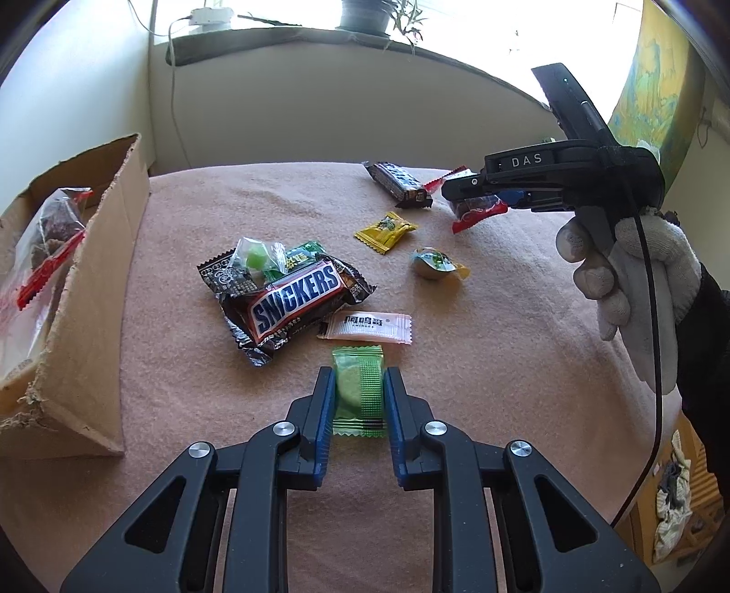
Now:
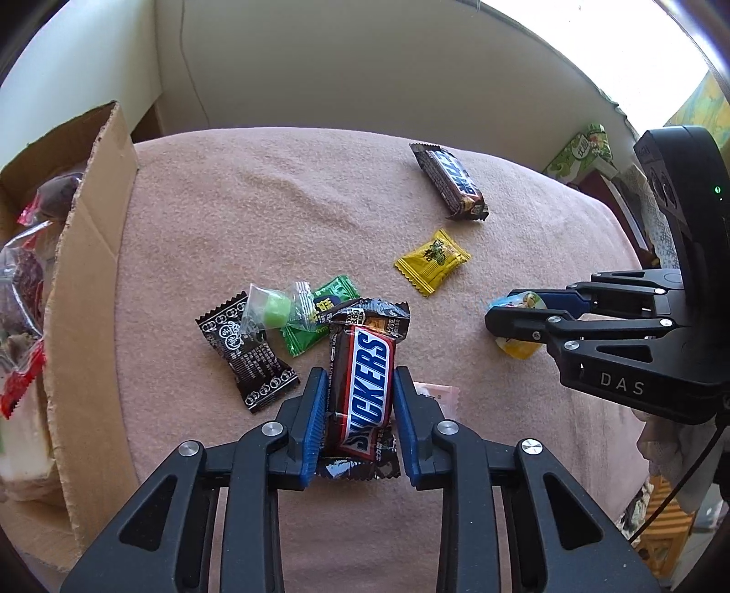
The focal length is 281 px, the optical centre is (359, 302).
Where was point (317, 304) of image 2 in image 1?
[291, 257]
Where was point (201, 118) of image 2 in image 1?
hidden
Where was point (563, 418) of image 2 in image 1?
[547, 348]
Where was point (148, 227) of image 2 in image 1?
[160, 225]
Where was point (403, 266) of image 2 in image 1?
[361, 235]
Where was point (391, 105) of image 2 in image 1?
[357, 158]
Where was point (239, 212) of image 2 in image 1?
[231, 212]
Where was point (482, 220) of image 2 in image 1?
[429, 207]
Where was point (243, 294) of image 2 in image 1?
[234, 249]
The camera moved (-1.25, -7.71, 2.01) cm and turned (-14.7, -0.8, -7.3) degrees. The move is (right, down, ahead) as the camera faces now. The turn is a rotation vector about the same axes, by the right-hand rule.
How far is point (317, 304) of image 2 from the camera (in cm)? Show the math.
Same point in image 1: (291, 257)
Lens distortion: small
Corrected for the turn = (291, 257) rotated by (14.7, 0.8, 7.3) degrees = (301, 169)
Parallax in y = 169 - 304 = -135 px
Pixels from centre = 169 - 302 = -133 px
Depth = (focal length * move down - pixels from centre * move ahead) / parallax = (281 * (-7.71) - (-133) * 2.01) / (-135) = (-2166.51 - (-267.33)) / (-135) = -1899.18 / (-135) = 14.1 cm
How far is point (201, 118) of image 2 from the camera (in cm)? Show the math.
Same point in image 1: hidden, so can't triangulate
Depth ~ 47.1 cm
